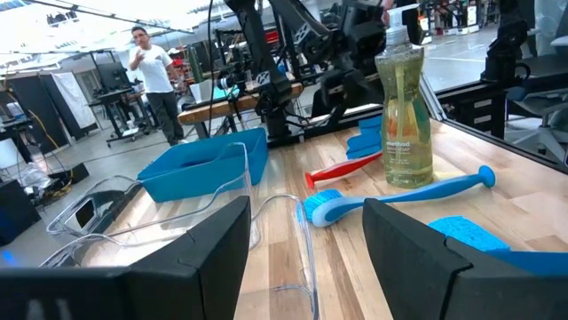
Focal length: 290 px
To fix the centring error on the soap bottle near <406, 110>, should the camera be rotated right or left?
right

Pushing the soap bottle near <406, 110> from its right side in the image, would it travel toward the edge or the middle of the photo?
the middle

